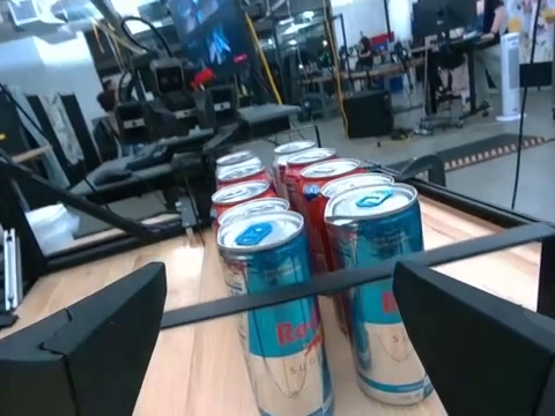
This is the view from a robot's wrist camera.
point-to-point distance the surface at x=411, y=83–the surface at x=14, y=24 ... 511 cm
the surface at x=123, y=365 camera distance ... 8 cm
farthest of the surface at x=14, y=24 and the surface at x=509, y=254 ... The surface at x=14, y=24
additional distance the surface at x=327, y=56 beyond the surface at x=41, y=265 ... 442 cm
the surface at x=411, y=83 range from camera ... 482 cm
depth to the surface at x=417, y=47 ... 441 cm
